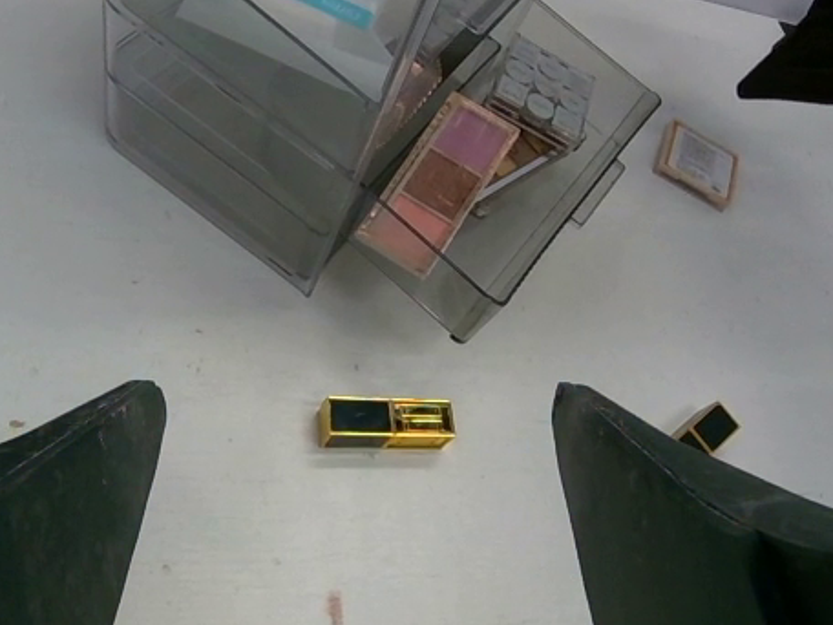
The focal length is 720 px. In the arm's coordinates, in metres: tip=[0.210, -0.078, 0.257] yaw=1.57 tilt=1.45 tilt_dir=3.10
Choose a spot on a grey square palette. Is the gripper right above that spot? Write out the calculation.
Grey square palette: at (537, 83)
Where the gripper would land: (205, 606)
Offset right in the picture: about 0.157 m
Offset up in the picture: about 0.313 m
Picture right, in the arm's axes = (cos(yaw), sin(yaw)) = (cos(1.57), sin(1.57)) = (0.001, 1.000)
Picture up, in the arm's axes = (-sin(yaw), cos(yaw)) = (-1.000, 0.001)
Move = offset right * picture right + offset up * picture up = 0.157 * (0.001, 1.000) + 0.313 * (-1.000, 0.001) = (-0.313, 0.157) m
Target = tip + move = (0.210, -0.078) + (-0.313, 0.157) = (-0.103, 0.079) m
Distance to move = sqrt((-0.313)^2 + 0.157^2) = 0.350 m
Lined up (within 0.02 m)? 0.350 >= 0.02, so no
